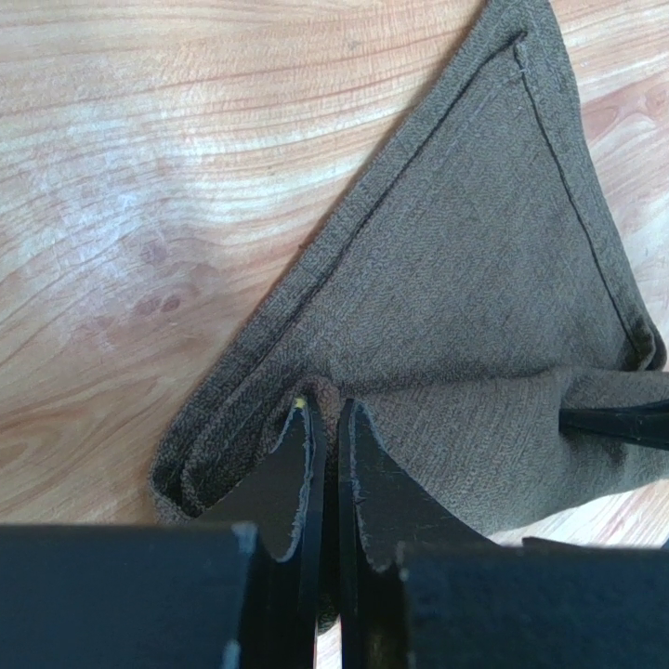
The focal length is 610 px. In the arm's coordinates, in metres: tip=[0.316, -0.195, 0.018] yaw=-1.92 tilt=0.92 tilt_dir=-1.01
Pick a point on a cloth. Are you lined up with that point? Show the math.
Cloth: pixel (453, 309)
Where the gripper would land if it went straight down: (304, 405)
Offset right in the image ≈ 0.055 m
Offset up in the image ≈ 0.021 m
Image right, in the arm's axes = (cos(yaw), sin(yaw)) = (cos(-1.92), sin(-1.92)) = (-0.342, -0.940)
Image up, in the arm's axes = (-sin(yaw), cos(yaw)) = (0.940, -0.342)
Move = offset right · image right + offset up · image up = 0.055 · (-0.342, -0.940) + 0.021 · (0.940, -0.342) = (0.001, -0.059) m
New position = tip + move = (0.316, -0.195) + (0.001, -0.059) = (0.317, -0.254) m
Length of the move = √(0.001² + (-0.059)²) = 0.059 m
Lined up (within 0.02 m)? 0.059 ≥ 0.02, so no
